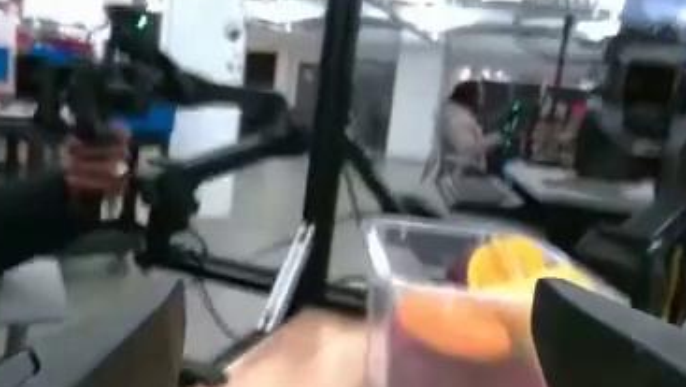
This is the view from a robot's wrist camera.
viewer distance to the spot at [479, 236] = 63.1 centimeters
viewer distance to the spot at [357, 167] = 76.3 centimeters
viewer distance to the spot at [133, 382] = 8.0 centimeters
viewer distance to the spot at [466, 66] = 486.6 centimeters
viewer distance to the spot at [66, 348] = 7.3 centimeters
